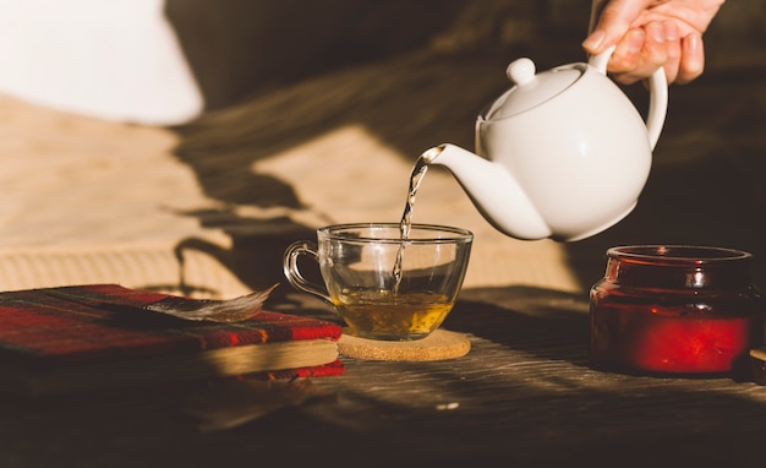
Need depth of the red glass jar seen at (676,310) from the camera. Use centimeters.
128.1cm
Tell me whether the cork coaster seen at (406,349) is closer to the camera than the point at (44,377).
no
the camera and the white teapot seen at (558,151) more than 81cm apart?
yes
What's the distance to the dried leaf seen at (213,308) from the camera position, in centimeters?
130.3cm
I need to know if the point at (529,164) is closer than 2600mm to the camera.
yes
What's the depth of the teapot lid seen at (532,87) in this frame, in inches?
52.7in
